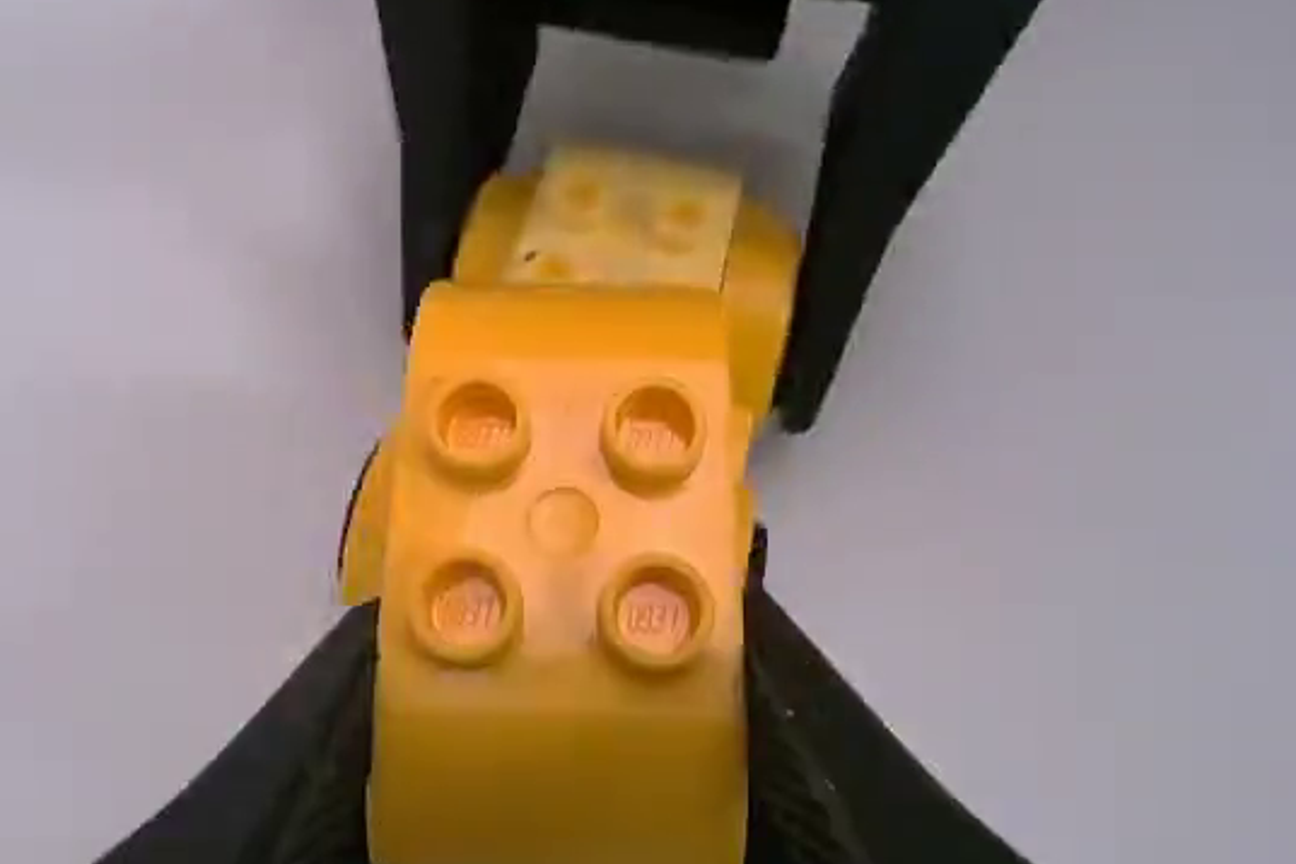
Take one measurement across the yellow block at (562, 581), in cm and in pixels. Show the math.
Physical size: about 3.2 cm
Endpoints: (384, 578), (742, 586)
Size in the image = sqrt((742 - 384)^2 + (586 - 578)^2) = 358 px
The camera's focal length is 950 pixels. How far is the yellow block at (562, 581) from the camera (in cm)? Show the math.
Depth = focal length * physical size / size in the image = 950 * 3.2 / 358 = 8.5 cm
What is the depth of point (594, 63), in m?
0.24
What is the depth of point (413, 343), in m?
0.10
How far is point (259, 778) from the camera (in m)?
0.06
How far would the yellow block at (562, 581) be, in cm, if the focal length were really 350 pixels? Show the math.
Depth = focal length * physical size / size in the image = 350 * 3.2 / 358 = 3.1 cm
